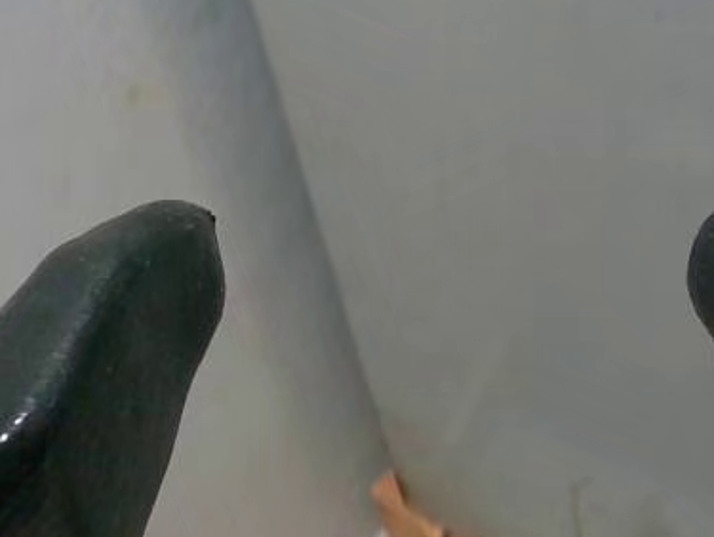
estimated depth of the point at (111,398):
0.071 metres.
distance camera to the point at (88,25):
0.470 metres.
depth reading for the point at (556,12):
0.327 metres.
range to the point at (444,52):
0.385 metres.
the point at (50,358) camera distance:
0.066 metres.
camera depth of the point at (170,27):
0.504 metres.
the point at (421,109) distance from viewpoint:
0.422 metres.
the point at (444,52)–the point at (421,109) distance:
0.044 metres.
